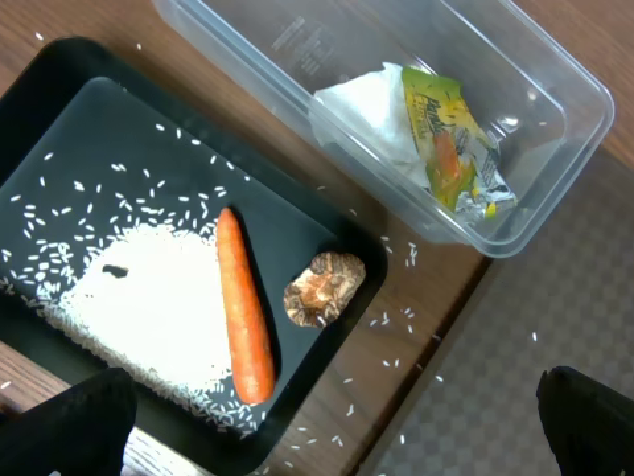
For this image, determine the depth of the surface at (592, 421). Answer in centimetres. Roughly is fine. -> 8
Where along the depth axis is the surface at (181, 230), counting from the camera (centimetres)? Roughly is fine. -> 32
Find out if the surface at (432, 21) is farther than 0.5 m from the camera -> No.
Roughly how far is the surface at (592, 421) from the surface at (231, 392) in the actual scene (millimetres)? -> 277
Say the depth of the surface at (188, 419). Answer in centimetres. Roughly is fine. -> 31
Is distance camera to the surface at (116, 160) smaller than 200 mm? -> No.
